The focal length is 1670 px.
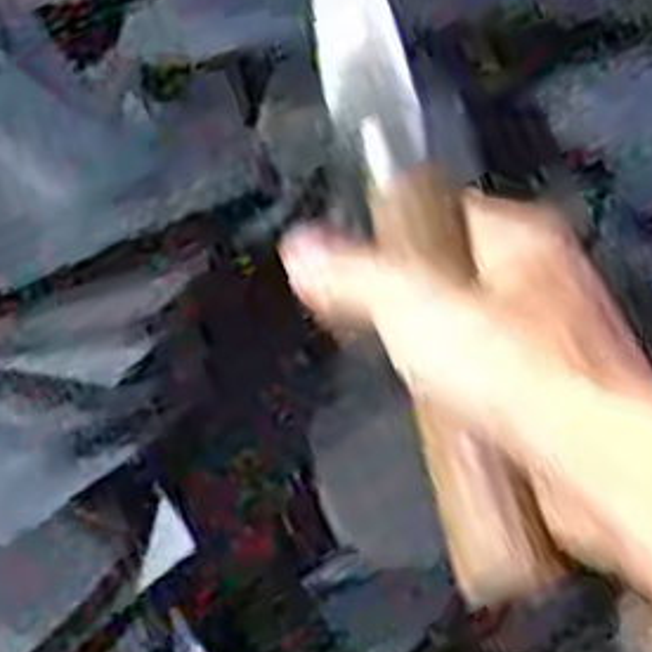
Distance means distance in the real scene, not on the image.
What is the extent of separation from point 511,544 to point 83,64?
28.1cm

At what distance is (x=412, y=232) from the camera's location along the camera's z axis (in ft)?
1.673

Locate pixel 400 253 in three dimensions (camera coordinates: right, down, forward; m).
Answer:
(0.023, -0.022, 0.510)

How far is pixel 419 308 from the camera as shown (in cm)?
47.1

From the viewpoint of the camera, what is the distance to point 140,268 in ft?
1.903

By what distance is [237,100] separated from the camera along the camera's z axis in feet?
2.104

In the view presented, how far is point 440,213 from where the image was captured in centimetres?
51.0

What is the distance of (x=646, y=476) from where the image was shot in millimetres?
416

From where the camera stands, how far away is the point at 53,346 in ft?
1.824

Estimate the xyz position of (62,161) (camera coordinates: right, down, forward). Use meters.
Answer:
(-0.095, -0.059, 0.600)

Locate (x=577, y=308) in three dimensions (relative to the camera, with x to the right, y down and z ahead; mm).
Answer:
(70, -5, 463)

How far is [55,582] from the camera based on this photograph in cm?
51.6

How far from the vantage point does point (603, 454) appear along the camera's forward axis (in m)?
0.425

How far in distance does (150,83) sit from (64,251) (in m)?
0.097

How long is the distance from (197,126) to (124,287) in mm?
82
